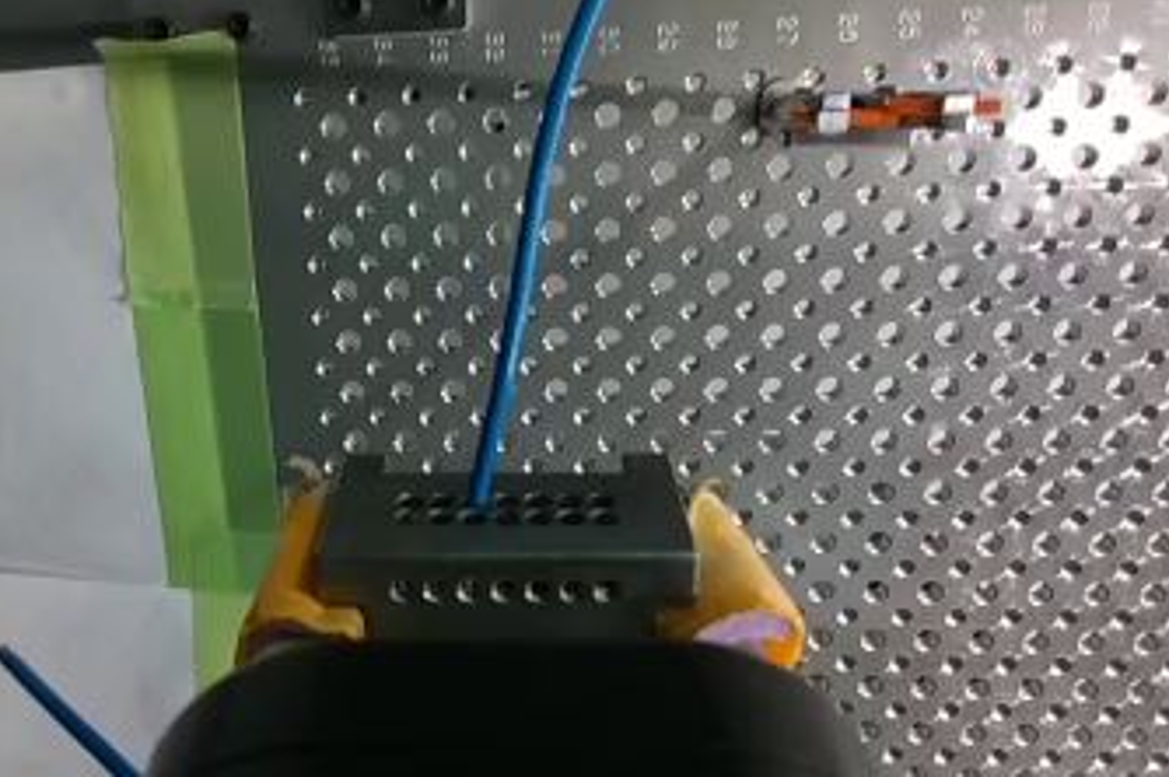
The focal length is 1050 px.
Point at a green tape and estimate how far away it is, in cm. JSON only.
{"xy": [169, 78], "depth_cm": 38.7}
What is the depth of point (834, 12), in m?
0.356
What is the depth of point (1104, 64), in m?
0.351
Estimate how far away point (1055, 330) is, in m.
0.378
